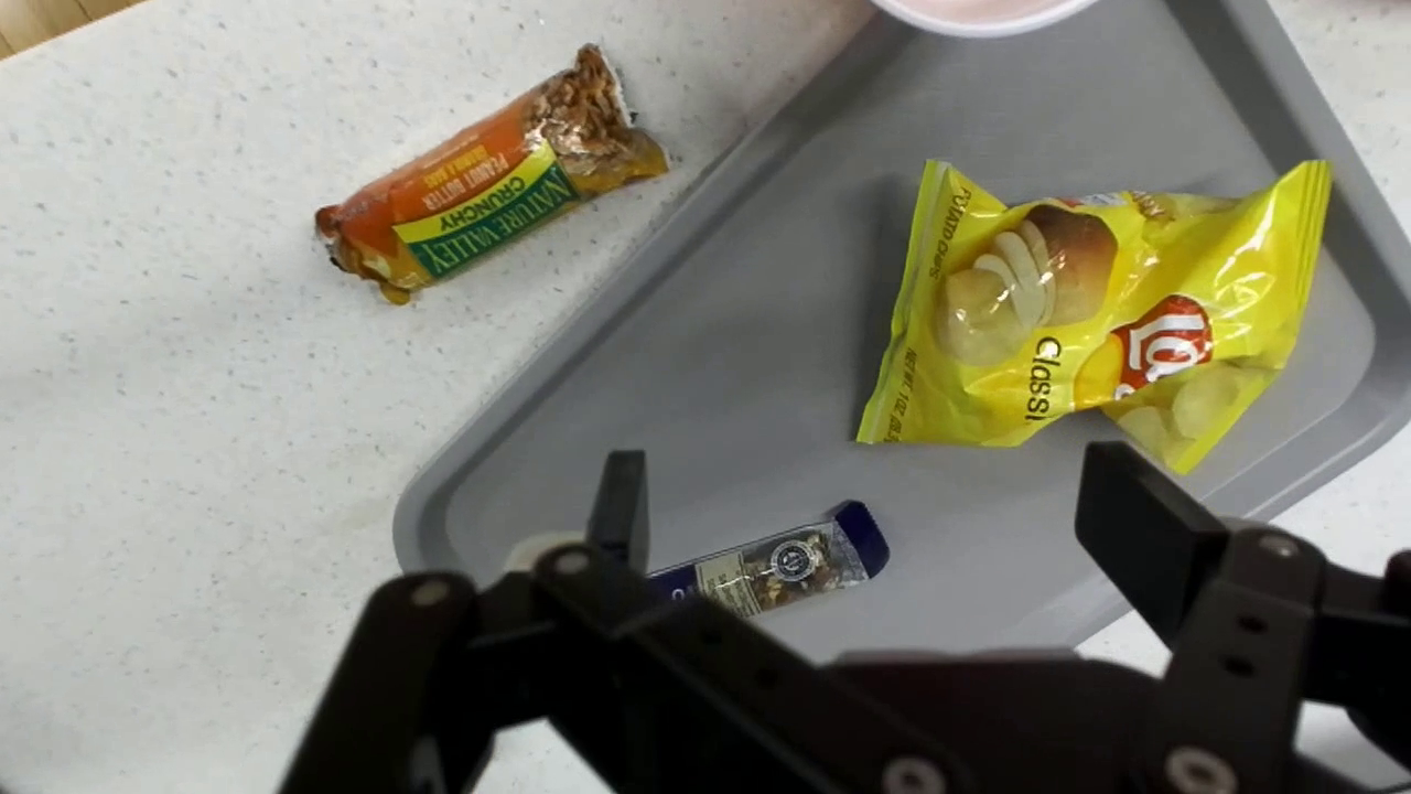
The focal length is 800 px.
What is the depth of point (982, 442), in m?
0.311
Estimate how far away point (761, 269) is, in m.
0.329
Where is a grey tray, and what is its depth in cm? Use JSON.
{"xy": [726, 365], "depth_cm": 34.9}
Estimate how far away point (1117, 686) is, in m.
0.088
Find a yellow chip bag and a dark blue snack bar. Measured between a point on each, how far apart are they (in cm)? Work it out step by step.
Yellow chip bag: pixel (1102, 308), depth: about 29.8 cm
Dark blue snack bar: pixel (799, 560), depth: about 37.9 cm
Offset across the image: about 15.2 cm
Depth offset = 37.9 - 29.8 = 8.1 cm
Distance = sqrt(offset across the image^2 + depth offset^2) = sqrt(15.2^2 + 8.1^2) = 17.2 cm
